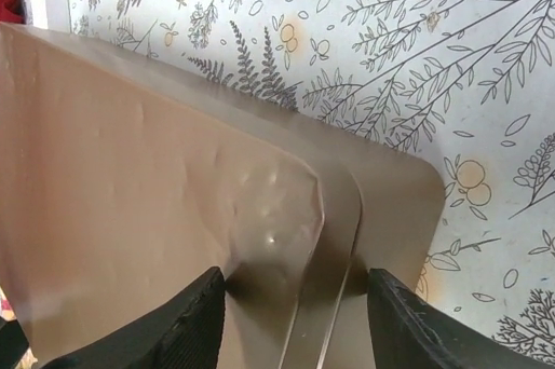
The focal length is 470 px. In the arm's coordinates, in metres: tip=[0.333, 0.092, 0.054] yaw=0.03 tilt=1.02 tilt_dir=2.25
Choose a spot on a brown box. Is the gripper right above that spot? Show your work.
Brown box: pixel (167, 178)
Where the gripper would land: (298, 278)
Offset right in the image ≈ -0.053 m
Offset up in the image ≈ 0.031 m
Image right, in the arm's axes = (cos(yaw), sin(yaw)) = (cos(0.03), sin(0.03)) = (1.000, 0.030)
Image up, in the arm's axes = (-sin(yaw), cos(yaw)) = (-0.030, 1.000)
Move = offset right * image right + offset up * image up = -0.053 * (1.000, 0.030) + 0.031 * (-0.030, 1.000) = (-0.054, 0.029) m
New position = tip + move = (0.333, 0.092) + (-0.054, 0.029) = (0.279, 0.121) m
Distance to move = sqrt((-0.054)^2 + 0.029^2) = 0.061 m
Lined up (within 0.02 m)? 0.061 >= 0.02, so no
